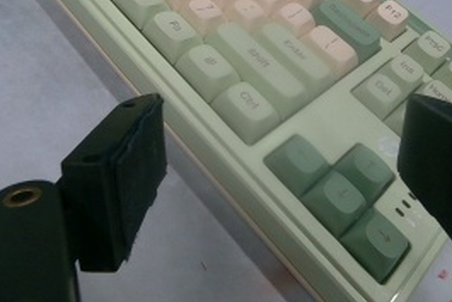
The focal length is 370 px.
(1) camera to the Ctrl key at (243, 108) distance pls
Tell me briefly.
Solution: About 14.1 cm.
(2) Can you tell how far the keyboard at (239, 24) is from the camera? Answer in a sentence.
Solution: That's 17.2 cm.
(3) What gripper opening do I need for the Ctrl key at (243, 108)? Tell me briefly.
Solution: About 2.3 cm.
